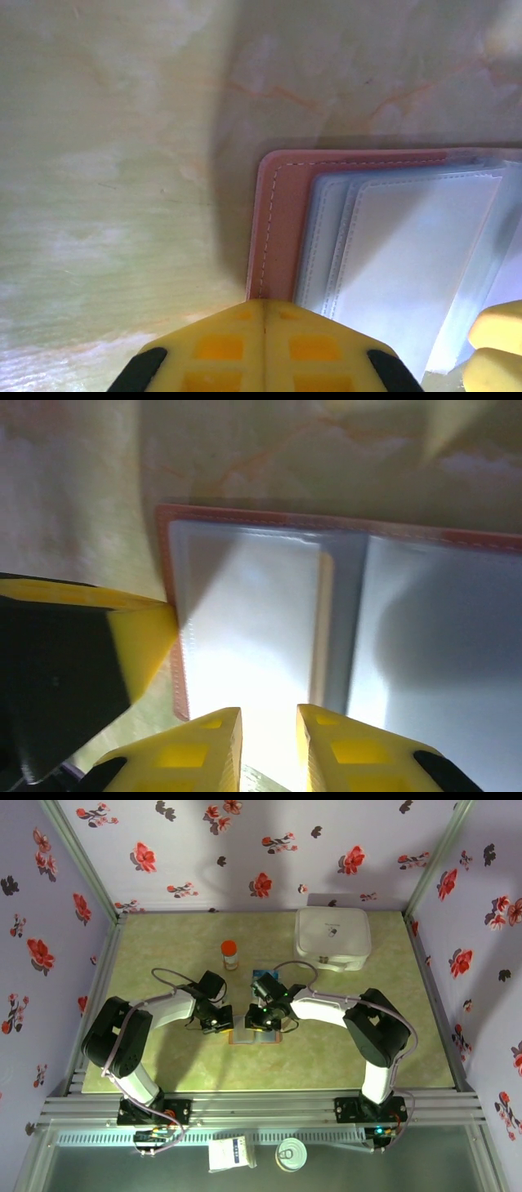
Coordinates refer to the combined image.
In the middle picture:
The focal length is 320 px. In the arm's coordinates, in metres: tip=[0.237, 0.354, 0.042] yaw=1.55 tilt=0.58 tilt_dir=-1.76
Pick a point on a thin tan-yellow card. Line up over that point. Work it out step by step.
Thin tan-yellow card: pixel (324, 617)
Where the gripper would land: (302, 683)
Gap right in the picture ≈ 0.006 m
Gap up in the picture ≈ 0.026 m
Picture right, in the arm's axes = (cos(yaw), sin(yaw)) = (cos(1.55), sin(1.55)) = (0.021, 1.000)
Picture up, in the arm's axes = (-sin(yaw), cos(yaw)) = (-1.000, 0.021)
Move = gap right * picture right + gap up * picture up = 0.006 * (0.021, 1.000) + 0.026 * (-1.000, 0.021) = (-0.026, 0.007) m
New position = tip + move = (0.237, 0.354) + (-0.026, 0.007) = (0.211, 0.361) m
Length of the move = sqrt((-0.026)^2 + 0.007^2) = 0.027 m
Already lined up (within 0.02 m)? 0.027 >= 0.02, so no
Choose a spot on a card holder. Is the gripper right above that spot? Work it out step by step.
Card holder: pixel (343, 621)
Where the gripper would land: (302, 683)
Gap right in the picture ≈ 0.011 m
Gap up in the picture ≈ 0.025 m
Picture right, in the arm's axes = (cos(yaw), sin(yaw)) = (cos(1.55), sin(1.55)) = (0.021, 1.000)
Picture up, in the arm's axes = (-sin(yaw), cos(yaw)) = (-1.000, 0.021)
Move = gap right * picture right + gap up * picture up = 0.011 * (0.021, 1.000) + 0.025 * (-1.000, 0.021) = (-0.025, 0.012) m
New position = tip + move = (0.237, 0.354) + (-0.025, 0.012) = (0.212, 0.366) m
Length of the move = sqrt((-0.025)^2 + 0.012^2) = 0.028 m
Lined up (within 0.02 m)? 0.028 >= 0.02, so no
